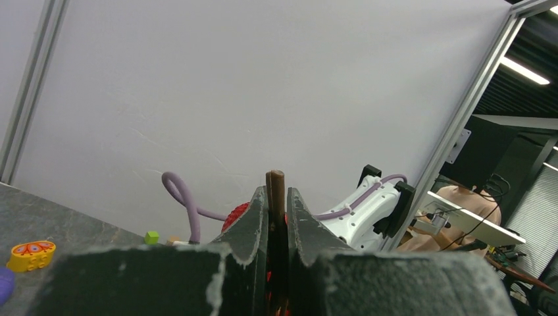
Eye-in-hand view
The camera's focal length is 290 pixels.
Query: Tell me whether point (278, 105) is closer to the camera than point (266, 220).
a: Yes
b: No
Result: b: No
Query: Can you tell how far point (14, 104) is from the camera?
a: 2.42 m
b: 1.29 m
c: 0.68 m
Result: c: 0.68 m
Query: How far is point (402, 93) from where the picture was taken?
a: 1.26 m
b: 0.74 m
Result: b: 0.74 m
Query: How far is it from point (283, 33) over to point (278, 105)?
a: 0.18 m
b: 0.35 m
Result: a: 0.18 m
Query: What's the range from the camera to point (283, 33)?
a: 0.26 m
b: 1.16 m
c: 0.43 m
d: 0.70 m
Result: d: 0.70 m
Query: does point (422, 83) exceed 0.3 m in distance from the camera
a: Yes
b: No
Result: a: Yes
